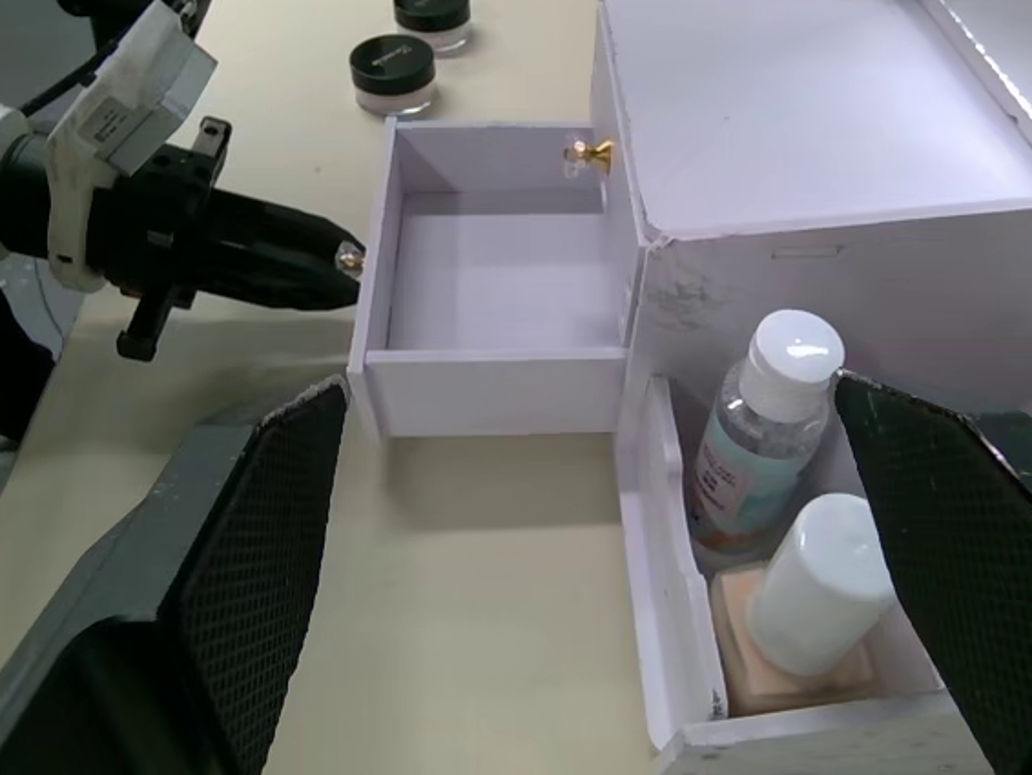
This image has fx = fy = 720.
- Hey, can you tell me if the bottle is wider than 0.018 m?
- Yep
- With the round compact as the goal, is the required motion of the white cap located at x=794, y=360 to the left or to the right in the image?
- Left
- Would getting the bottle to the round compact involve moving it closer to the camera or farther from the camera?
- Farther
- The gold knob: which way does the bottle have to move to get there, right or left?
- Left
